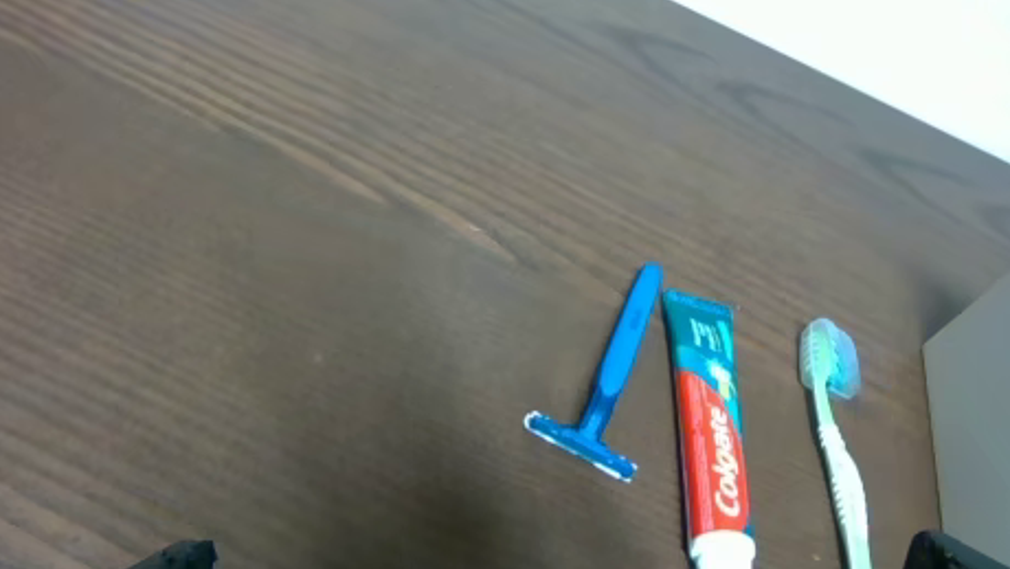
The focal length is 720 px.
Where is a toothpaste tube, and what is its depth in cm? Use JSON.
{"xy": [699, 319], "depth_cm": 31.6}
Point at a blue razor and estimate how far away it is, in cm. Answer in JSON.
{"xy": [576, 440], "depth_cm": 26.1}
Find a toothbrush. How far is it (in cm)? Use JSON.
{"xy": [831, 374], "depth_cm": 32.4}
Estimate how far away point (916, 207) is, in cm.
47.6
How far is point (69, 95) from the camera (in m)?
0.291
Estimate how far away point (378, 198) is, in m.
0.312
